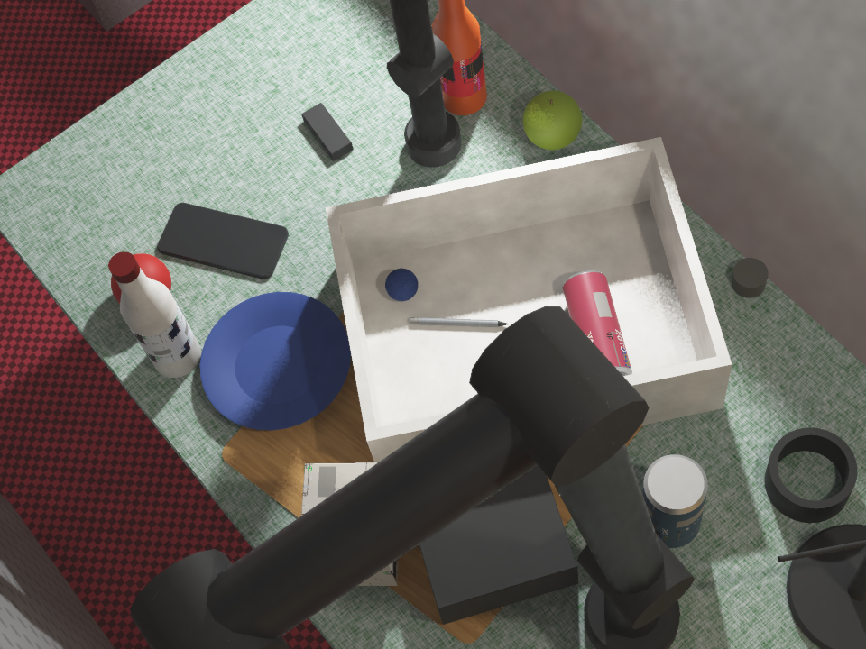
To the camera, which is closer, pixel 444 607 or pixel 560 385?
pixel 560 385

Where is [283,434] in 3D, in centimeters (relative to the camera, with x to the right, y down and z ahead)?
(-17.5, 12.8, 170.3)

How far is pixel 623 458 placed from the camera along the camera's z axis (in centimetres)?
101.7

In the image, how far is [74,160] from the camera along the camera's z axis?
1909 mm

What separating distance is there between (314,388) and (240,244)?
225 mm

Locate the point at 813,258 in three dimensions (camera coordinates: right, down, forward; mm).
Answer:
(478, -83, 1826)

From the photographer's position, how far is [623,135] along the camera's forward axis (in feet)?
6.745

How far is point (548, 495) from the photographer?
61.82 inches

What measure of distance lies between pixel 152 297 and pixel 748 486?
0.695 m

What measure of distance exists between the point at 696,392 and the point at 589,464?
72.4cm

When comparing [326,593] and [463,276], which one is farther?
[463,276]

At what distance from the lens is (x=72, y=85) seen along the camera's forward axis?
2916 mm

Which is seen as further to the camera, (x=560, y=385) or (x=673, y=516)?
(x=673, y=516)

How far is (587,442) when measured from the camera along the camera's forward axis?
2.869 ft

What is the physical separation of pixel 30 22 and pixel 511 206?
64.31 inches

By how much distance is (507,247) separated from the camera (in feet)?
5.844

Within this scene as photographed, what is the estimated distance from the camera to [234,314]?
176.1 cm
